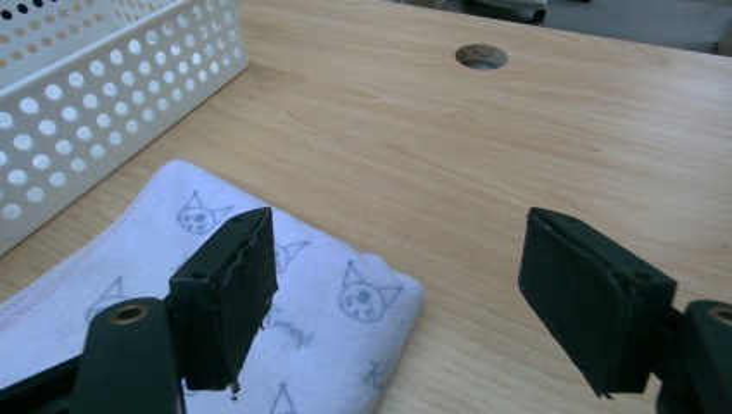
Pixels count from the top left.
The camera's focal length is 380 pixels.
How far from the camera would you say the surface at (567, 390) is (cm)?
about 16.7 centimeters
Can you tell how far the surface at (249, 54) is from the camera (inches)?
about 14.9 inches
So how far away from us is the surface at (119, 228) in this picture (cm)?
about 20.1 centimeters
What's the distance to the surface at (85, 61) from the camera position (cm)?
about 22.7 centimeters
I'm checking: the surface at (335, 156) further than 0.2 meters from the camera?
yes
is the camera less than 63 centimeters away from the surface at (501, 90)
yes
